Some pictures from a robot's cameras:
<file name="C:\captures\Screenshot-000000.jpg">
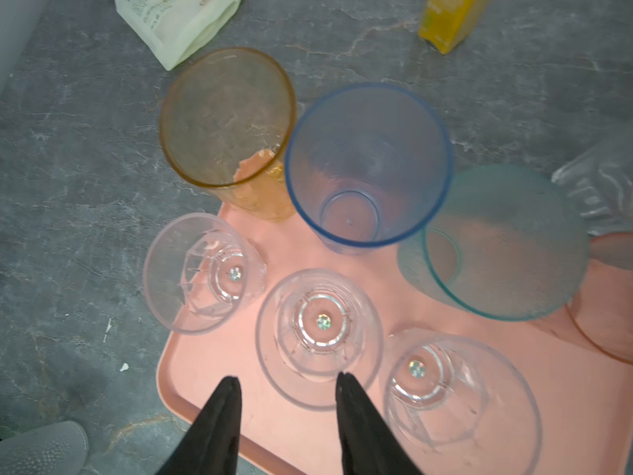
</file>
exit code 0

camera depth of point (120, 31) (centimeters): 33.8
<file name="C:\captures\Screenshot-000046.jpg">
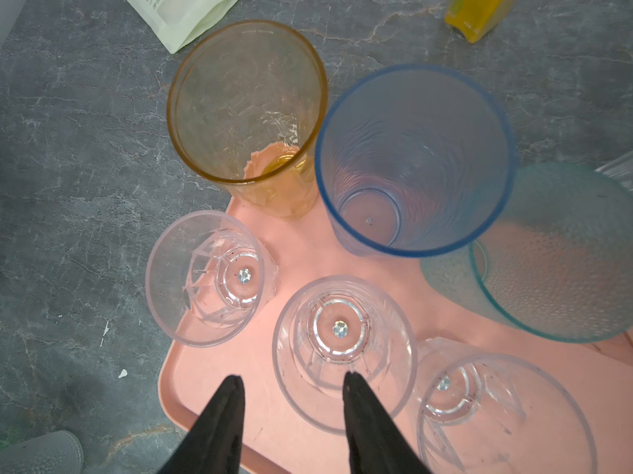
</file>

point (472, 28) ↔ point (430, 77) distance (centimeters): 20.4
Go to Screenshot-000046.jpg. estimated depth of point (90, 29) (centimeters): 31.4
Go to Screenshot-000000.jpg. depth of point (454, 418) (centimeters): 24.7
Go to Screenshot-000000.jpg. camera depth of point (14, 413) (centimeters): 27.1
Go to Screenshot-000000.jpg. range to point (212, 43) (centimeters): 32.4
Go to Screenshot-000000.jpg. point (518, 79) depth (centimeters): 29.0
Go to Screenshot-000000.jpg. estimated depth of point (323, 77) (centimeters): 30.6
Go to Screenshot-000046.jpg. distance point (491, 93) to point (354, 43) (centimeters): 14.3
